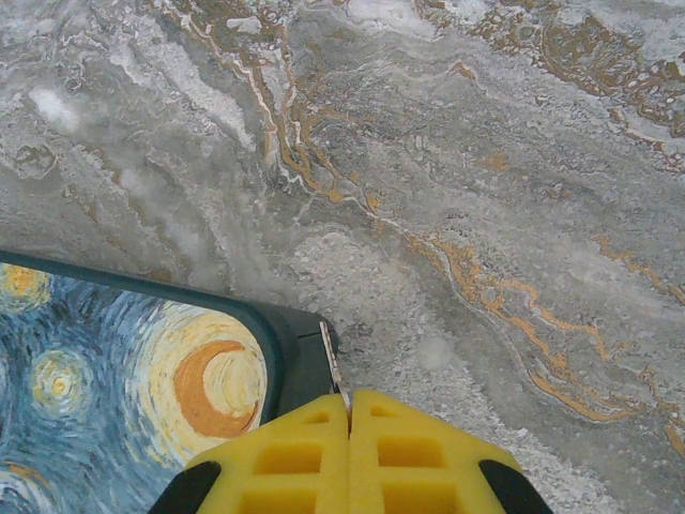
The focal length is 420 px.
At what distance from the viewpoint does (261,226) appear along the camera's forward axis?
16.8 cm

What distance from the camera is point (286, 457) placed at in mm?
73

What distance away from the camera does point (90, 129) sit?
18.8 cm

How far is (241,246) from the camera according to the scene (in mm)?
169

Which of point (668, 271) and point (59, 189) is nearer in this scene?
point (668, 271)

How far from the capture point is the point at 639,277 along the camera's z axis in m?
0.143

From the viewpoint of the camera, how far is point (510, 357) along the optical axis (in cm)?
14.7

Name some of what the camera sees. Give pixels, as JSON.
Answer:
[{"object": "thin silvery key", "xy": [334, 362]}]

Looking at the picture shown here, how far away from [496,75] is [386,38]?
0.047 metres

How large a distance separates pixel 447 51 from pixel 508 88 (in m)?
0.028

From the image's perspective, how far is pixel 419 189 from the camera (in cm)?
16.0

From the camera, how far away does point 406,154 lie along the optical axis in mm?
162

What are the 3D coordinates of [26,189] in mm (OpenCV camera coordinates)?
(-146, -31, 190)

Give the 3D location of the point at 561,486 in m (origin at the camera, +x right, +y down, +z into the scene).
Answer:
(0.073, 0.077, 0.139)

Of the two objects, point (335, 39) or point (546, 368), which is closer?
point (546, 368)

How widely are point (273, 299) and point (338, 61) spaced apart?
10.1 cm

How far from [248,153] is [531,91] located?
0.114m

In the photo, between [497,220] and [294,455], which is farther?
[497,220]
